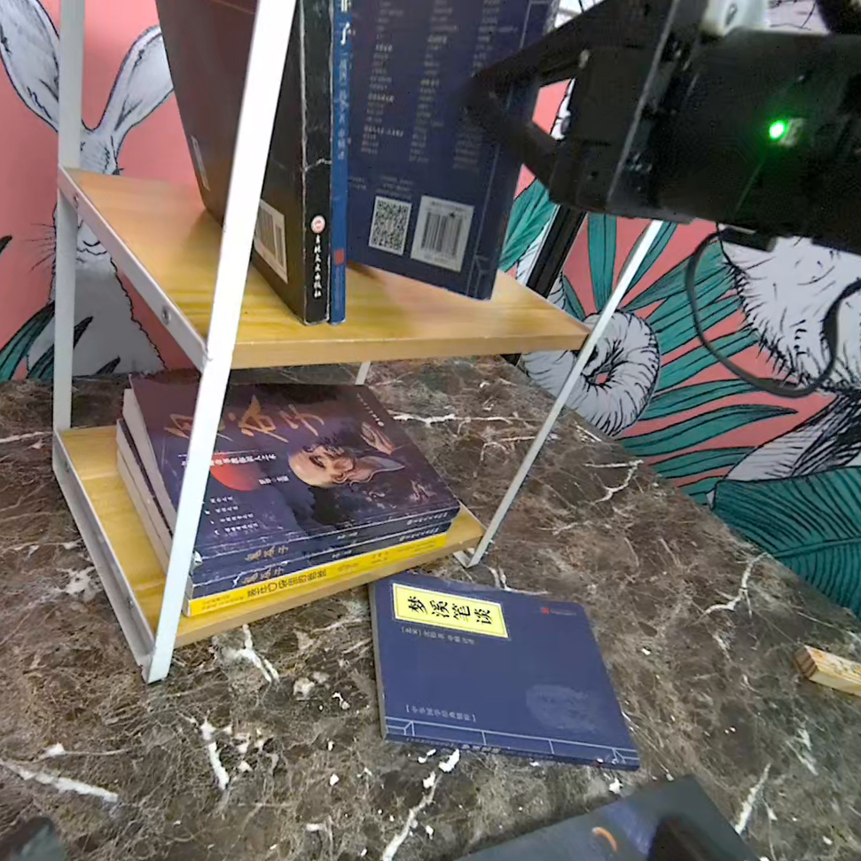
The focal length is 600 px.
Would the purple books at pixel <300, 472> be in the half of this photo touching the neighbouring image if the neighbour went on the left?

yes

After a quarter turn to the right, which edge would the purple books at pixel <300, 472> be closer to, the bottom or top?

top

